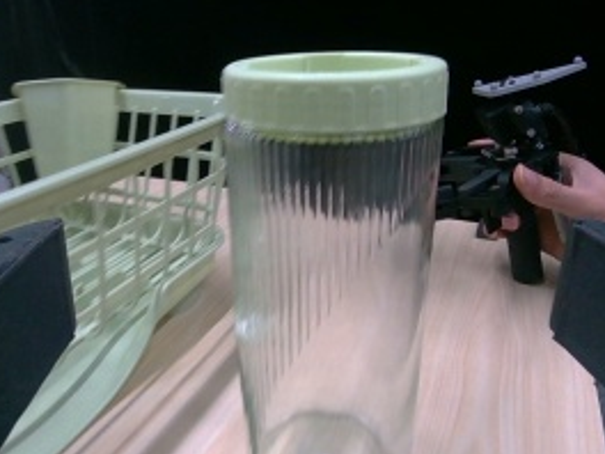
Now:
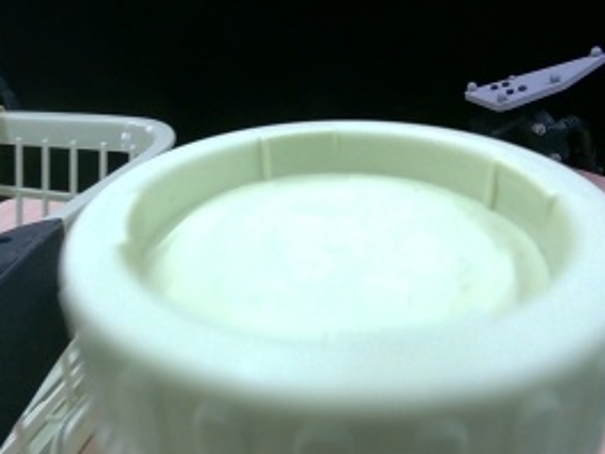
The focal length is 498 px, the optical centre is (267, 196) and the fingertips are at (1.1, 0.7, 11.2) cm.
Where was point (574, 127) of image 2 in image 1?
[547, 110]
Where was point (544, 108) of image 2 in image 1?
[529, 95]
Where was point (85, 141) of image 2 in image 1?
[184, 109]
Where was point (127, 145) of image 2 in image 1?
[214, 112]
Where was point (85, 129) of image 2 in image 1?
[185, 101]
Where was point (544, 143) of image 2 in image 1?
[523, 122]
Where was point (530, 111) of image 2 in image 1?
[517, 96]
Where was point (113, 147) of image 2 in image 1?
[204, 114]
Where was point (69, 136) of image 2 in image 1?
[173, 106]
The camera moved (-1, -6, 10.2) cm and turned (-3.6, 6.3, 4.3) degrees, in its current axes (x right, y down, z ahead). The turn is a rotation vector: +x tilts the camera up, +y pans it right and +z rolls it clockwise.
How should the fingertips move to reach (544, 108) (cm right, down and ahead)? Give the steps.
Same point in image 1: (529, 95)
Lens distortion: small
Without the rotation = (529, 95) rotated by (3.6, -6.3, -4.3) degrees = (457, 51)
Disparity in x = 457 - 544 = -87 px
Pixels from centre = 457 - 267 = 190 px
Depth = (focal length * move right - pixels from centre * move ahead) / disparity = (498 * (-1) - 190 * 10.2) / (-87) = (-498 - 1938) / (-87) = -2436 / (-87) = 28.0 cm
Right of the camera = (x - centre x) * depth / focal length = (544 - 267) * 28.0 / 498 = 15.6 cm
Down from the camera = (y - centre y) * depth / focal length = (108 - 196) * 28.0 / 498 = -4.9 cm
From the fingertips = (right, down, depth) - fingertips = (15.6, -4.9, 28.0) - (1.1, 0.7, 11.2) = (14.5, -5.6, 16.8) cm
Between the fingers? no
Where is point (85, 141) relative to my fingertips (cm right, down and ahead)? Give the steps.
Same point in image 1: (184, 109)
Lens distortion: small
Without the rotation = (184, 109) rotated by (3.6, -6.3, -4.3) degrees = (117, 83)
Disparity in y = 83 - 141 = -58 px
Pixels from centre = 83 - 196 = -113 px
Depth = (focal length * move down - pixels from centre * move ahead) / disparity = (498 * (-6) - (-113) * 10.2) / (-58) = (-2988 - (-1152.6)) / (-58) = -1835.4 / (-58) = 31.6 cm
Right of the camera = (x - centre x) * depth / focal length = (85 - 267) * 31.6 / 498 = -11.5 cm
Down from the camera = (y - centre y) * depth / focal length = (141 - 196) * 31.6 / 498 = -3.5 cm
From the fingertips = (right, down, depth) - fingertips = (-11.5, -3.5, 31.6) - (1.1, 0.7, 11.2) = (-12.6, -4.2, 20.4) cm
Between the fingers? no
